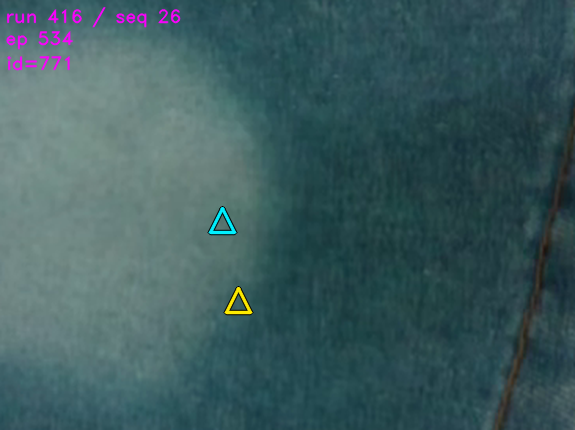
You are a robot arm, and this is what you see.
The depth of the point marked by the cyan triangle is 23.2 cm.
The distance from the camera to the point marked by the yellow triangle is 22.7 cm.
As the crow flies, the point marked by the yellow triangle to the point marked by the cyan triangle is 2.0 cm.
